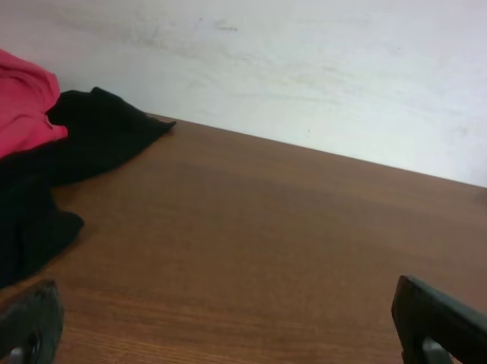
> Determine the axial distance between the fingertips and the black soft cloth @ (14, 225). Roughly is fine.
0.17 m in the pointing direction.
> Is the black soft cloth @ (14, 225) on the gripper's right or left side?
Pretty sure it's left.
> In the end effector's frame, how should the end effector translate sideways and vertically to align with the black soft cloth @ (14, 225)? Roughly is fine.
Shift 0.18 m to the left and 0.09 m down.
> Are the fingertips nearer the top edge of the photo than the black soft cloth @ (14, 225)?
No.
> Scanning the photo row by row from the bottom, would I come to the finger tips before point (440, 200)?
Yes.
